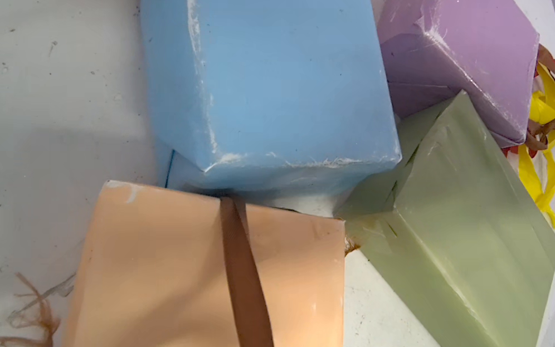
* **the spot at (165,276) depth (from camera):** 6.4 in
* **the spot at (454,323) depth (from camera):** 10.9 in
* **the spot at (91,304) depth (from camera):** 5.8 in
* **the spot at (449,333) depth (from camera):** 11.5 in
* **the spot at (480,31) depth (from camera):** 12.0 in
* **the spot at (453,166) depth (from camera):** 10.7 in
